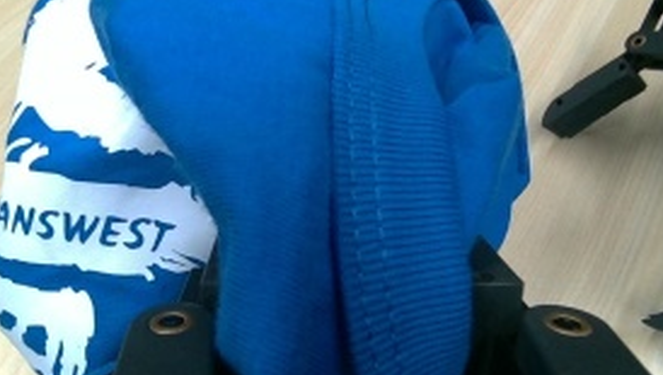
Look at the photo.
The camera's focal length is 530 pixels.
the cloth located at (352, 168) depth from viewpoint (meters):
0.073
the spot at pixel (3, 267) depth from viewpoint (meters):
0.095
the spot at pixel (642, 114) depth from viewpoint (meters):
0.267
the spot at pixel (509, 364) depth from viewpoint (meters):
0.079
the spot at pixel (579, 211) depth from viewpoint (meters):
0.243
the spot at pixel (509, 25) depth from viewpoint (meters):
0.300
